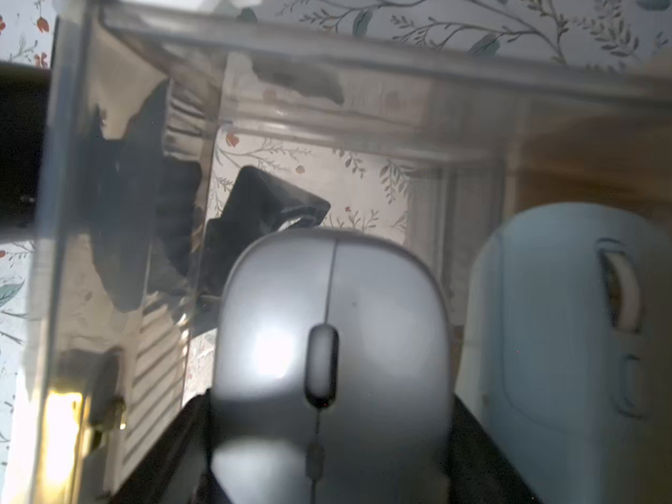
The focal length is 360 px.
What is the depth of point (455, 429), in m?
0.082
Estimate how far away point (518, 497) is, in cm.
6.4
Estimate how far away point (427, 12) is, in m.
0.278
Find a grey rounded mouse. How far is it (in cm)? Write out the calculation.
Pixel: (316, 471)
Endpoints: (213, 382), (449, 386)
Size in pixels = √((449 − 213)² + (386 − 382)²) = 236 px
Real size ≈ 5.1 cm
Distance from the camera = focal length × real size ÷ size in pixels = 360 × 5.1 ÷ 236 = 7.8 cm
